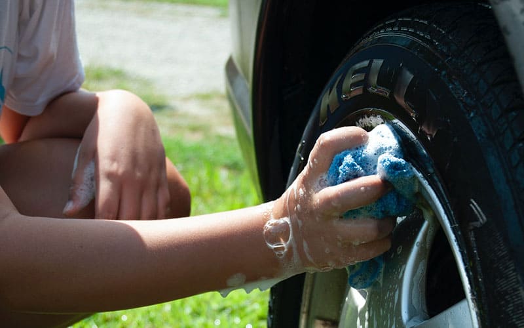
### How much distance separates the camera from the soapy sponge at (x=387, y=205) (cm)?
109.9 centimetres.

